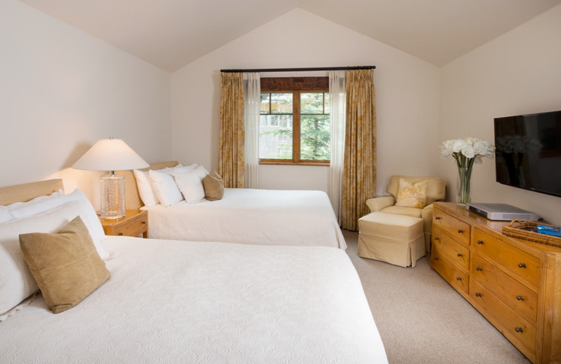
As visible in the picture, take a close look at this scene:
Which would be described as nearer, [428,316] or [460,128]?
[428,316]

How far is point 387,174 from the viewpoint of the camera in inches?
188

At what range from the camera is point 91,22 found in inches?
113

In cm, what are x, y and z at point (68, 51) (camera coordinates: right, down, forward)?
(-180, -111, 278)

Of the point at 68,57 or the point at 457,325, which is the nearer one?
the point at 457,325

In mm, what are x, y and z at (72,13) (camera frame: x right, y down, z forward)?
(-1689, -1370, 2658)

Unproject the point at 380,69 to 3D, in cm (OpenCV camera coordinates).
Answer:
(143, -160, 464)

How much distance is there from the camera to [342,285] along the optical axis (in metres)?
1.58

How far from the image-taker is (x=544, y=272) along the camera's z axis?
1.78 metres

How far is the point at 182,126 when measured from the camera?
16.5 feet

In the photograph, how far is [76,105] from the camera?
2876 mm

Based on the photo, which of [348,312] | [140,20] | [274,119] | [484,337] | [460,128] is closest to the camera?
[348,312]

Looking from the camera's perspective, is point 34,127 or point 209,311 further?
point 34,127

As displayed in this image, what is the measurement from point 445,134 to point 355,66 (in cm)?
155

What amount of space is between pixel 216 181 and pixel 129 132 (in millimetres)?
1173

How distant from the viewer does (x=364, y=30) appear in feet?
14.5

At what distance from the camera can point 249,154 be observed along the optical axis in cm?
492

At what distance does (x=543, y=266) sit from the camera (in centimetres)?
178

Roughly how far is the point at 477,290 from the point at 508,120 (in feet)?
4.51

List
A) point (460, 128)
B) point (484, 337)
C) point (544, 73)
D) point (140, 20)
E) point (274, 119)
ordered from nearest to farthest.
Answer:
point (484, 337), point (544, 73), point (140, 20), point (460, 128), point (274, 119)

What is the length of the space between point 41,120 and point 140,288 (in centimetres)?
179

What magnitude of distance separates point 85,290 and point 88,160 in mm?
1547

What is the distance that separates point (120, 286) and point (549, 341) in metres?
2.28
